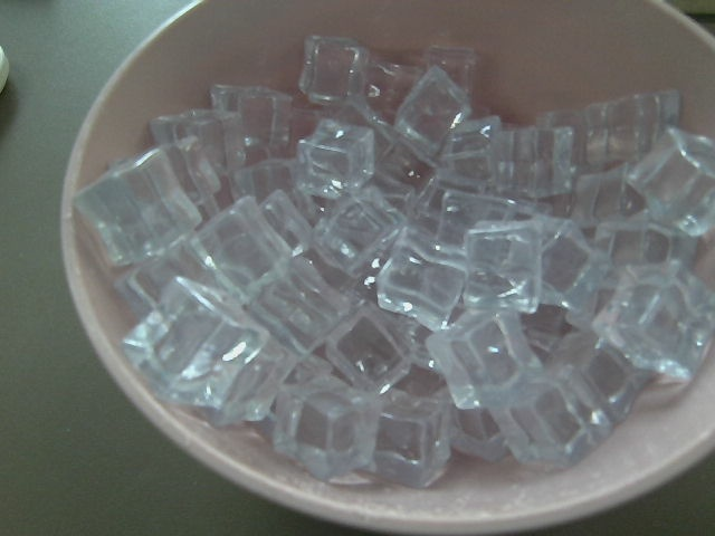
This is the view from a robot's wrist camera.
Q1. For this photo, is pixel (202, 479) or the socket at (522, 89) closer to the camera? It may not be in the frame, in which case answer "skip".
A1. skip

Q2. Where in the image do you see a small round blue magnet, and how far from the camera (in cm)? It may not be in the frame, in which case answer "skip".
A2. skip

